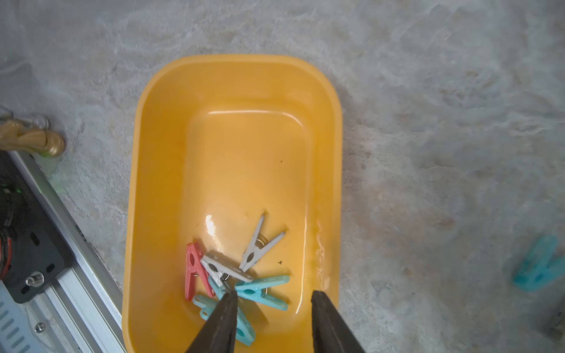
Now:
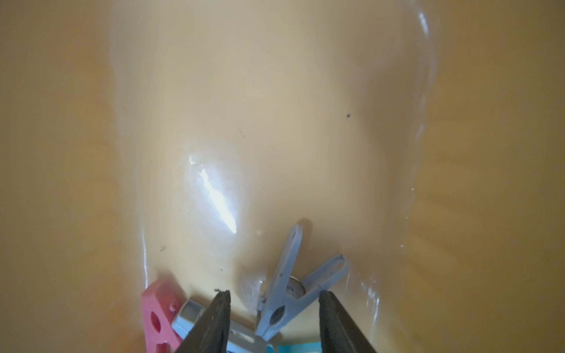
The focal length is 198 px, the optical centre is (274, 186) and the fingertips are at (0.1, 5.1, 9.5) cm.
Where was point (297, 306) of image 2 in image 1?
[261, 253]
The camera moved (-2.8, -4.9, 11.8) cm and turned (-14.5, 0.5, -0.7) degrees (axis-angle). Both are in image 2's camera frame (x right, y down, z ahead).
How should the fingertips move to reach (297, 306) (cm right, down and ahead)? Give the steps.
Same point in image 1: (261, 253)
Lens distortion: small
Without the rotation = (261, 253) rotated by (14.5, -0.5, 0.7) degrees = (259, 200)
Parallax in y = 200 - 306 = -106 px
Pixels from centre = 200 - 186 = 14 px
Depth = (focal length * move down - pixels from centre * move ahead) / parallax = (198 * (-4.9) - 14 * 11.8) / (-106) = (-970.2 - 165.2) / (-106) = -1135.4 / (-106) = 10.7 cm
Right of the camera: about 1.3 cm
Down from the camera: about 6.0 cm
From the fingertips = (right, down, depth) - fingertips = (1.3, 6.0, 10.7) - (0.1, 5.1, 9.5) = (1.2, 0.9, 1.2) cm
Would the fingertips close on that exact spot? maybe
